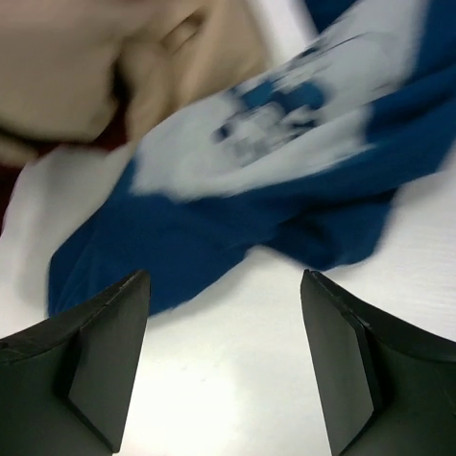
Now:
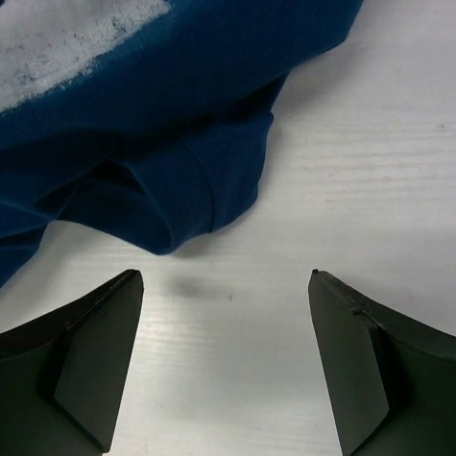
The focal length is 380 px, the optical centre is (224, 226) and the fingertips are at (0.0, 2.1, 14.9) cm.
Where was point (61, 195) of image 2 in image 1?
[277, 227]
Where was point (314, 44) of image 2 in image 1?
[428, 170]
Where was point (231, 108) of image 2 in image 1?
[373, 197]
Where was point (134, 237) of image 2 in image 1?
[307, 259]
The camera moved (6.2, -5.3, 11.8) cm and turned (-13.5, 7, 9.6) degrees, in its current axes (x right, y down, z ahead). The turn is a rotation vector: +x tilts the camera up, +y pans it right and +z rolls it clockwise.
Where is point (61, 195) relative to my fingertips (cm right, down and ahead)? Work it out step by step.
Same point in image 1: (277, 227)
Lens distortion: small
Without the rotation = (277, 227) rotated by (13.5, -7, -9.6) degrees = (223, 131)
Shift in x = 223 - 61 = 162 px
Pixels from centre = 223 - 224 = -1 px
Depth = (focal length * move right - pixels from centre * move ahead) / shift = (380 * 6.2 - (-1) * 11.8) / 162 = (2356 - (-11.8)) / 162 = 2367.8 / 162 = 14.6 cm
Right of the camera = (x - centre x) * depth / focal length = (61 - 224) * 14.6 / 380 = -6.3 cm
Down from the camera = (y - centre y) * depth / focal length = (195 - 226) * 14.6 / 380 = -1.2 cm
Offset = (right, down, depth) - fingertips = (-6.3, -1.2, 14.6) - (0.0, 2.1, 14.9) = (-6.3, -3.3, -0.3) cm
Between the fingers? no
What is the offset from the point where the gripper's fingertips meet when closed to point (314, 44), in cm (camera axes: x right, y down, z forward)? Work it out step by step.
Same point in image 1: (428, 170)
Lens distortion: too large to triangulate
Depth by eye ≈ 13.5 cm
Right of the camera = (x - centre x) * depth / focal length = (314 - 224) * 13.5 / 380 = 3.2 cm
Down from the camera = (y - centre y) * depth / focal length = (44 - 226) * 13.5 / 380 = -6.5 cm
Offset = (right, down, depth) - fingertips = (3.2, -6.5, 13.5) - (0.0, 2.1, 14.9) = (3.2, -8.6, -1.4) cm
Between the fingers? no
